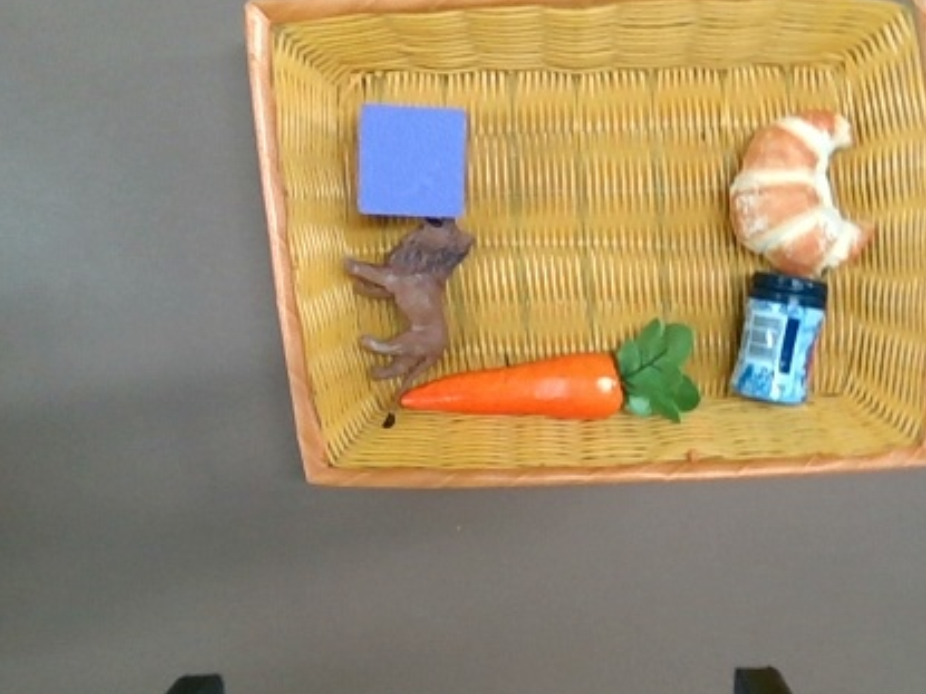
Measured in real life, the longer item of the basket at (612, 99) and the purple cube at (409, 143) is the basket.
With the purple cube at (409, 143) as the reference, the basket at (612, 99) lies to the right in the picture.
